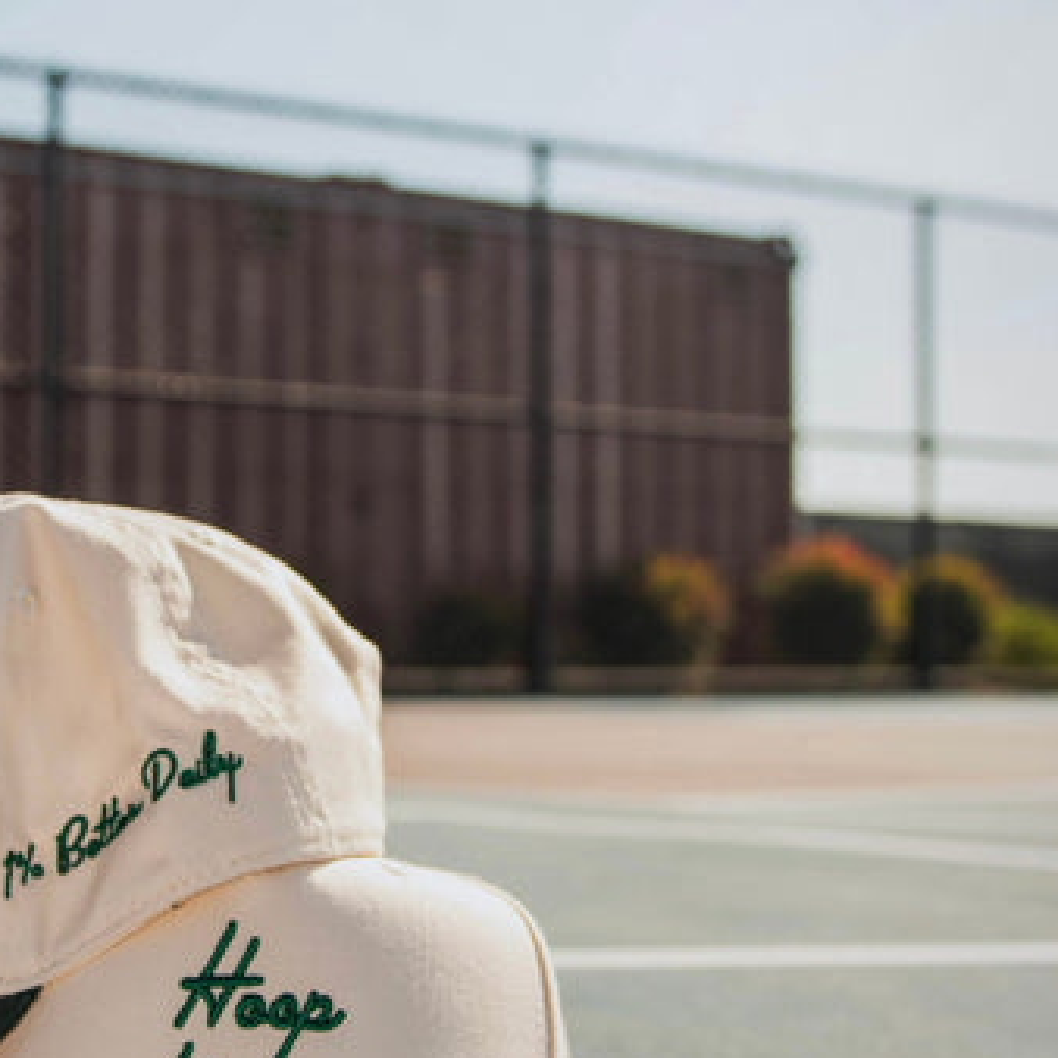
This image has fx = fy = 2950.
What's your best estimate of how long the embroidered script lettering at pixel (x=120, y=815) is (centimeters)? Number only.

6.5

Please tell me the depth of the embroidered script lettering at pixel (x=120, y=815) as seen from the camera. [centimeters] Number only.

71.4

